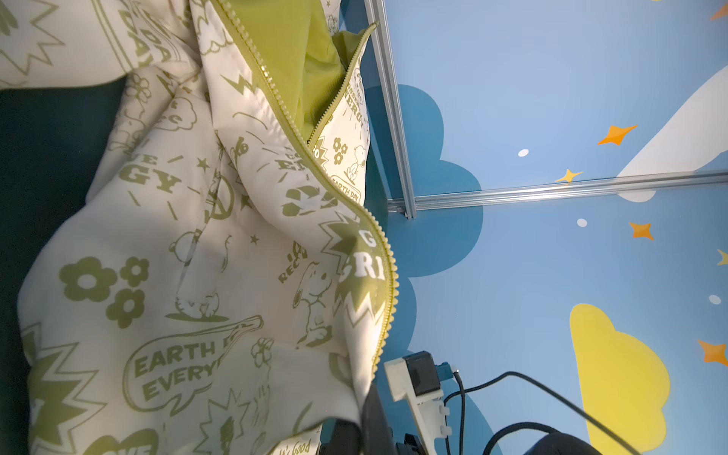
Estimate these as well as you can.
Q1. Work out how far pixel (436, 92) is from the camera's viewpoint.
A1. 56.8 centimeters.

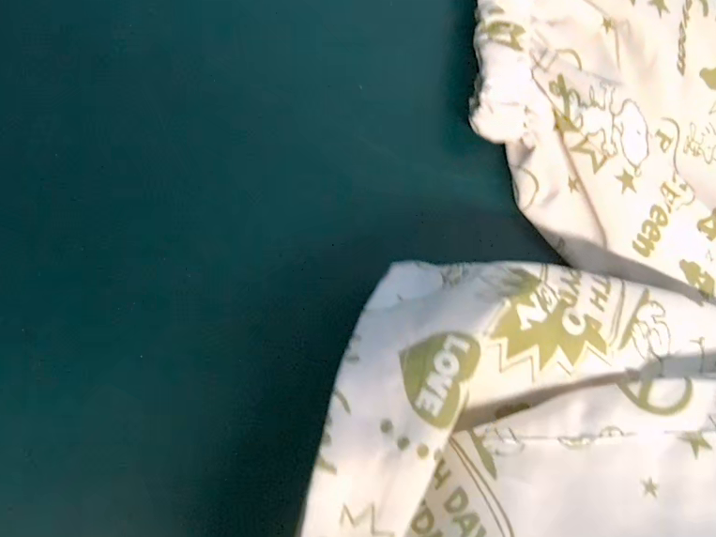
Q2. Work out how far pixel (449, 169) is from the camera's viewpoint.
A2. 27.2 centimeters.

